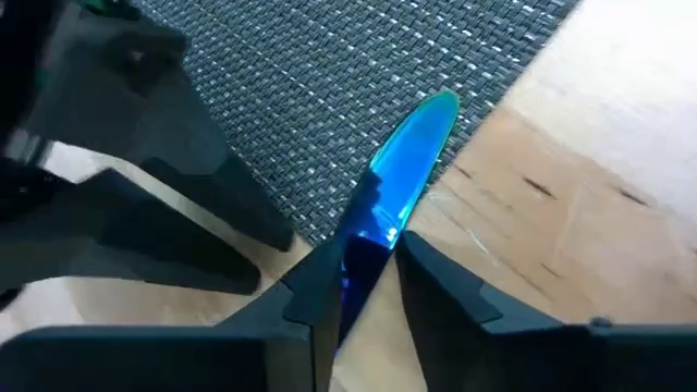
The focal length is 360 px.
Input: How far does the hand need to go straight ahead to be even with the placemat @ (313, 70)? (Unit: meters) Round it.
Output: Roughly 0.04 m.
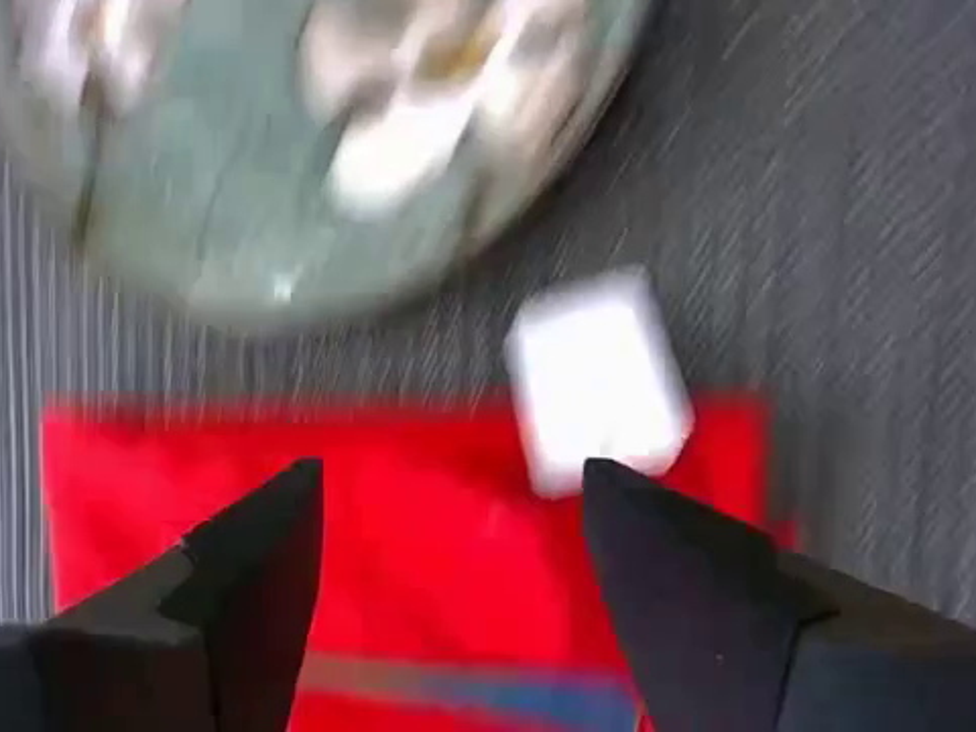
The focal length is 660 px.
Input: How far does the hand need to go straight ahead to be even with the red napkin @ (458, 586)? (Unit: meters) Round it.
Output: Roughly 0.06 m.
